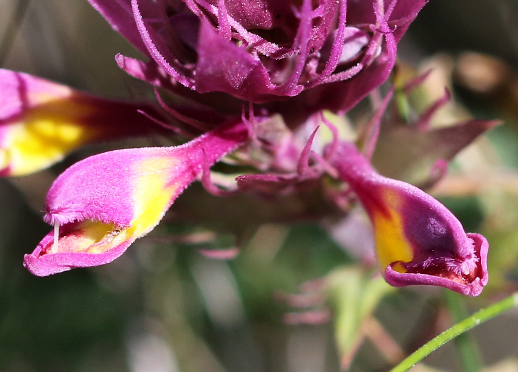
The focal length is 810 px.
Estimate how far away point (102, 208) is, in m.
0.065
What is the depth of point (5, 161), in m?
0.080
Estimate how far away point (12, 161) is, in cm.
8.0
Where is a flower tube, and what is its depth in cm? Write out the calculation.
Location: (120, 199)
Endpoints: (23, 261), (239, 121)
Apparent span = √((239 − 23)² + (261 − 121)²) = 257 px
True span ≈ 2.1 cm
Depth = focal length × true span / apparent span = 810 × 2.1 / 257 = 6.6 cm
